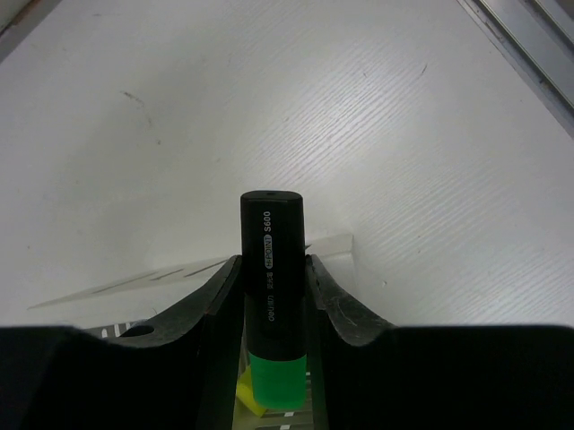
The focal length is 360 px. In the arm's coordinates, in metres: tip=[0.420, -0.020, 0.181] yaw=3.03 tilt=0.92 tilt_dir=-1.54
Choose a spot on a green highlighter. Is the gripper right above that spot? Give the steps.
Green highlighter: pixel (271, 296)
Where the gripper would land: (276, 263)
Error right in the picture ≈ 0.000 m
Error up in the picture ≈ -0.012 m
Picture right, in the arm's axes = (cos(yaw), sin(yaw)) = (cos(3.03), sin(3.03)) = (-0.994, 0.111)
Picture up, in the arm's axes = (-sin(yaw), cos(yaw)) = (-0.111, -0.994)
Move = error right × picture right + error up × picture up = 0.000 × (-0.994, 0.111) + (-0.012) × (-0.111, -0.994) = (0.001, 0.012) m
Goal = tip + move = (0.420, -0.020) + (0.001, 0.012) = (0.421, -0.008) m
Distance to move = √(0.001² + 0.012²) = 0.012 m
Lined up (within 0.02 m)? 0.012 < 0.02, so yes
